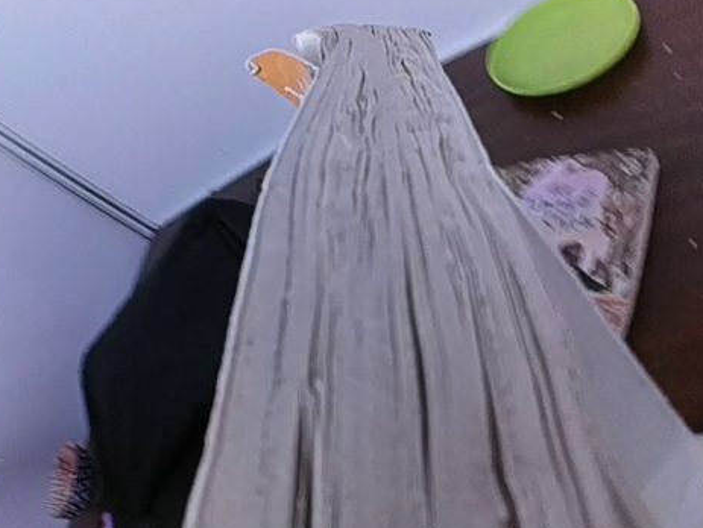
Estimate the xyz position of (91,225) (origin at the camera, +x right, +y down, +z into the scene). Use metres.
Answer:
(-0.498, -0.075, 0.903)

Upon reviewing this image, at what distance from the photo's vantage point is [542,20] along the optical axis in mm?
444

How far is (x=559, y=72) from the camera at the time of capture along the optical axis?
0.407 m

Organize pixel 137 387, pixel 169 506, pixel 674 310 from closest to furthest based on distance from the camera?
1. pixel 674 310
2. pixel 169 506
3. pixel 137 387

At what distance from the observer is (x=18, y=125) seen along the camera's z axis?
79.8cm

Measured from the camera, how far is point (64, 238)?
852 mm

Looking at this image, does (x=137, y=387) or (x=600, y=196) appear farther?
(x=137, y=387)

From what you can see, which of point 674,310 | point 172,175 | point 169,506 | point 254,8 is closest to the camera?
point 674,310

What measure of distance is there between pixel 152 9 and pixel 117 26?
2.67 inches

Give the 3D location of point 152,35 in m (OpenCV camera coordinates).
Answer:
(-0.271, -0.304, 0.612)

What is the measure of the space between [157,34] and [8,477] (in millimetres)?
701

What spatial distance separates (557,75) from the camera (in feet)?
1.332

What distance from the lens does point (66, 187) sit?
2.879 feet

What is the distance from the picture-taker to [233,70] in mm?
645

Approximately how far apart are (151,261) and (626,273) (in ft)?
2.749

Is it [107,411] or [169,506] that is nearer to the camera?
[169,506]

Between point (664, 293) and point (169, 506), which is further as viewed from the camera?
point (169, 506)

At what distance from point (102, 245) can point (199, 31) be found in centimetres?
49.5

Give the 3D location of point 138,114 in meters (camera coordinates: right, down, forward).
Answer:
(-0.336, -0.233, 0.742)

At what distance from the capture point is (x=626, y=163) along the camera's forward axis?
12.21 inches

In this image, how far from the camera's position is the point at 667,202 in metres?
0.285

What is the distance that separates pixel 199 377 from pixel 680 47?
0.487 meters

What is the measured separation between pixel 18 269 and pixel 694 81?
0.963m
